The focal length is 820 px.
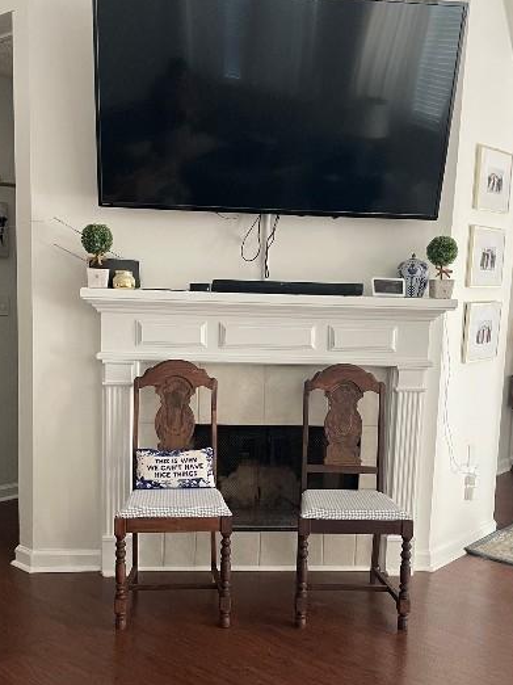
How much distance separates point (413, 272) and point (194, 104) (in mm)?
1159

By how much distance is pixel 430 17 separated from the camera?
3410 mm

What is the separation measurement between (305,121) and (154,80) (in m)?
0.63

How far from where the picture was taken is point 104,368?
352 cm

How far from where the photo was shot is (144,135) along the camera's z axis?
339 centimetres

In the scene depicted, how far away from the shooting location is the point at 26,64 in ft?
11.5

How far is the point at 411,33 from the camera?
3.41 meters

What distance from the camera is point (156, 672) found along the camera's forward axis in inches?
108

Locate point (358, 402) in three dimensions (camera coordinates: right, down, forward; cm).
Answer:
(46, 27, 368)

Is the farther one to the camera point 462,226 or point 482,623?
point 462,226

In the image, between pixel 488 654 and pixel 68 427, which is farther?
pixel 68 427

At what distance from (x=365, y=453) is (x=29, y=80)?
84.6 inches

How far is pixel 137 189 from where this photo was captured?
11.3 ft

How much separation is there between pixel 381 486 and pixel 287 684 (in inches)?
42.1

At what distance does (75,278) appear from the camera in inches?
142

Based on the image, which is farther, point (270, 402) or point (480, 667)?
point (270, 402)

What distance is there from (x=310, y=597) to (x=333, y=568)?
0.30 metres

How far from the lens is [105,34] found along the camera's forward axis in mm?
3285

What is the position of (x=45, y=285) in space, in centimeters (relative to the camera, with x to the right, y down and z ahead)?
(-91, -24, 357)

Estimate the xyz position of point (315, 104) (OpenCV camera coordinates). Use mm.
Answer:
(242, -970, 3430)

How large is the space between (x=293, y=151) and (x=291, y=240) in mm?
389
